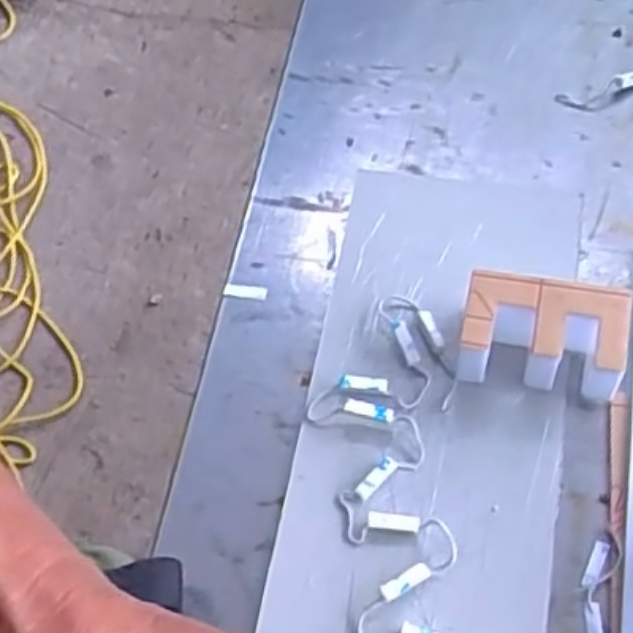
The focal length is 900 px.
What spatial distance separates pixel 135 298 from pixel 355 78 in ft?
2.99

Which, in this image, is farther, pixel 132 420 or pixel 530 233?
pixel 132 420

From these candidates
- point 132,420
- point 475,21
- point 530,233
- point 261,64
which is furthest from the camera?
point 261,64

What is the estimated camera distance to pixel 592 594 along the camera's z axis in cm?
42.9

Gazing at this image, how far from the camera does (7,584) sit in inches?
9.57

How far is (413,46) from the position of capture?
61.1cm

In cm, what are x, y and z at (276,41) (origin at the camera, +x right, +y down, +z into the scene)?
(-7.0, -48.5, 163.9)

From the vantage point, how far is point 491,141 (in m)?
0.57

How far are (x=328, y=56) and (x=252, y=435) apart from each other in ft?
0.89

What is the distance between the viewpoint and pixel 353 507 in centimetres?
45.5

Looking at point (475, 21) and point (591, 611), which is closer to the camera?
point (591, 611)

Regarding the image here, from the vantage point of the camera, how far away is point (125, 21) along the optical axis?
5.641ft

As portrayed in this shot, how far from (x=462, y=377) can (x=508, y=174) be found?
0.14 metres

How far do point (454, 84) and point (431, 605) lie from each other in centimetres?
33.5

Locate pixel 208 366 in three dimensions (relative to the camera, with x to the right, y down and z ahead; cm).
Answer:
(-6.1, 2.8, 51.2)

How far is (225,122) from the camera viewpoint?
1559mm

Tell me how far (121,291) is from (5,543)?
1228mm

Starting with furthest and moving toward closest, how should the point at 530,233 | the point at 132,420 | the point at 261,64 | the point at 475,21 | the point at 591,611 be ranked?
the point at 261,64 > the point at 132,420 > the point at 475,21 > the point at 530,233 > the point at 591,611

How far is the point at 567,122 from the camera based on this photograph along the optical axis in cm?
57.4

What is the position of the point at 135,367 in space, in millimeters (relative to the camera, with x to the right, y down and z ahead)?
(-275, 79, 1385)

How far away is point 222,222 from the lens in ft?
4.84

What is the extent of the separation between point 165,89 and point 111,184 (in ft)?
0.66

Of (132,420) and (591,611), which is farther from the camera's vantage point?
(132,420)
